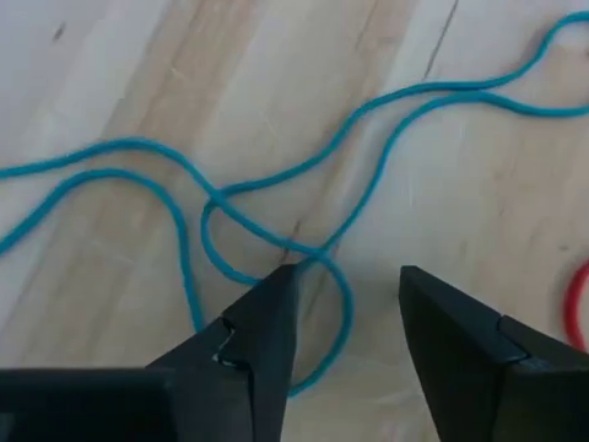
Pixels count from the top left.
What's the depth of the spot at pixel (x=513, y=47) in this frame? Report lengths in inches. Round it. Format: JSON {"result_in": 5}
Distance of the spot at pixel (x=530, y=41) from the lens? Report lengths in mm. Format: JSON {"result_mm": 123}
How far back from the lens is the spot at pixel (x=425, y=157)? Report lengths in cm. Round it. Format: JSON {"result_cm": 12}
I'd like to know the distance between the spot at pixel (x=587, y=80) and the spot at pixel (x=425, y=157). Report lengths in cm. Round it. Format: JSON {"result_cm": 6}
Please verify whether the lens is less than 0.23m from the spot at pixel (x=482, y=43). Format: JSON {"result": true}
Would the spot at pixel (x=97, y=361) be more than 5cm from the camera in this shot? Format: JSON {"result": true}
